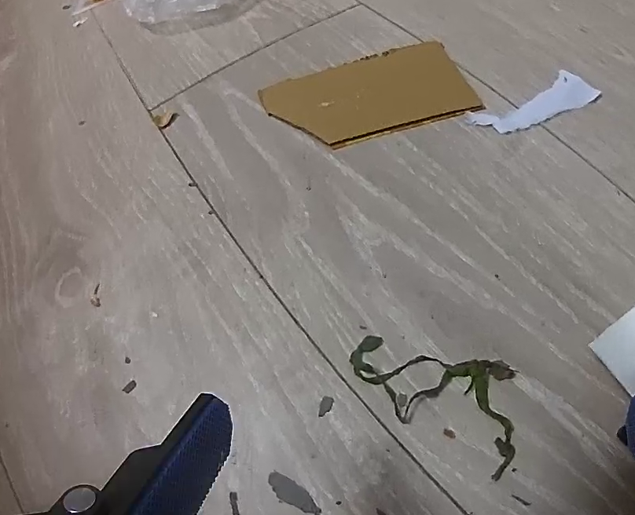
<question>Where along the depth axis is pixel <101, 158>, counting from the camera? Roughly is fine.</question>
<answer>approximately 28 centimeters</answer>
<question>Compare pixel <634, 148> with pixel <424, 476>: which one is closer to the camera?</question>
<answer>pixel <424, 476></answer>
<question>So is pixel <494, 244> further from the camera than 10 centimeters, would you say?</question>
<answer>yes</answer>
